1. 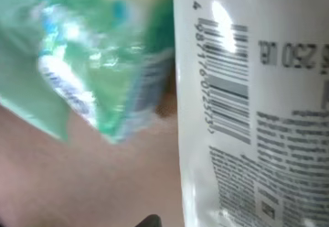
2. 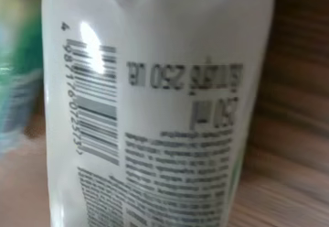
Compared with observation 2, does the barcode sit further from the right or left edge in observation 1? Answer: left
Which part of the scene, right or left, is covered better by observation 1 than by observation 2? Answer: left
